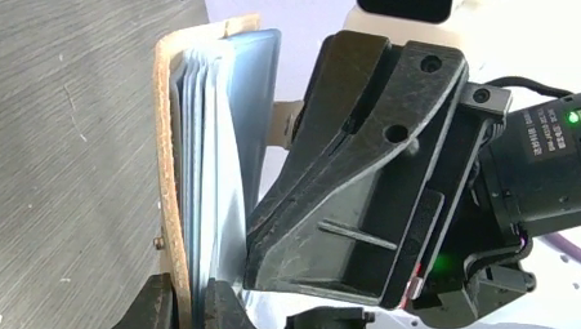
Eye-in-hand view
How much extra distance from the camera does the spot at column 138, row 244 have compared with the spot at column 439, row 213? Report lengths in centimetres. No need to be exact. 18 centimeters
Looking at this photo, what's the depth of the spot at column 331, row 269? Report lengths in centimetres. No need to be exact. 21 centimeters
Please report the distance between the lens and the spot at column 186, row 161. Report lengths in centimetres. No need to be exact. 13 centimeters
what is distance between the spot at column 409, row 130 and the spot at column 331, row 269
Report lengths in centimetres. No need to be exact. 6 centimeters
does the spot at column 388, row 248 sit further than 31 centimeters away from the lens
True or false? false
